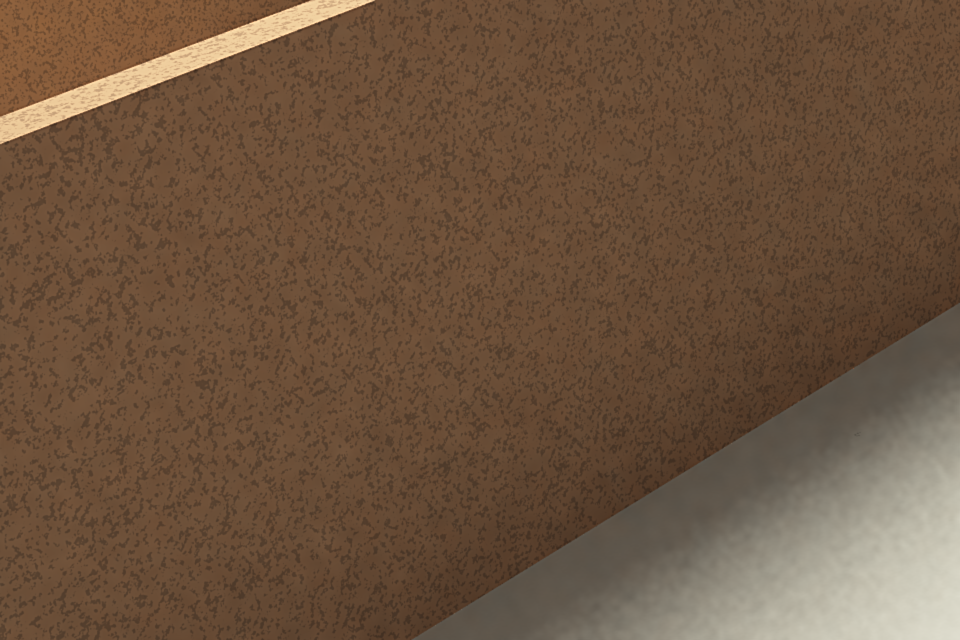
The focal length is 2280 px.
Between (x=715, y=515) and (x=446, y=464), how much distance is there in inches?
2.45

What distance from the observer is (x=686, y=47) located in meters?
0.45

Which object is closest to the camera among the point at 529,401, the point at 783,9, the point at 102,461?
the point at 102,461

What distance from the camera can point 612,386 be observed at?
45.7cm

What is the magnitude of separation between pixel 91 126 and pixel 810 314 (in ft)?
0.63

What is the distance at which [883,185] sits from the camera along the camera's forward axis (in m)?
0.51

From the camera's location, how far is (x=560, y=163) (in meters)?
0.43

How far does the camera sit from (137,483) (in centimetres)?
38.0

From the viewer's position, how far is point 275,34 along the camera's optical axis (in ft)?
1.26

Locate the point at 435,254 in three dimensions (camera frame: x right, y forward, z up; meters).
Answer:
(-0.008, 0.417, 0.012)

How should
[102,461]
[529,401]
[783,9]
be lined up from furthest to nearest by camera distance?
[783,9]
[529,401]
[102,461]

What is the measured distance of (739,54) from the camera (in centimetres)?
46.5

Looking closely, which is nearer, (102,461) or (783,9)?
(102,461)

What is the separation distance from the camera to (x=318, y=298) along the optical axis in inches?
15.75

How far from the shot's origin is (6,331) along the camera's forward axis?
0.36 m

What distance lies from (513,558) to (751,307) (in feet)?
0.26

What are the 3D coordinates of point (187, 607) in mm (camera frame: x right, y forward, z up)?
(-50, 393, -49)

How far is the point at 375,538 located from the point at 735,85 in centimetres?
12.2

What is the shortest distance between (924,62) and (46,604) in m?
0.24

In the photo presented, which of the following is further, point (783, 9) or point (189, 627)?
point (783, 9)

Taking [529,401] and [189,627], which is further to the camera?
[529,401]

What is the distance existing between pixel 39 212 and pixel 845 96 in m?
0.20

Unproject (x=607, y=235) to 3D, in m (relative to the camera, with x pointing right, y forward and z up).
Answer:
(0.025, 0.448, 0.017)
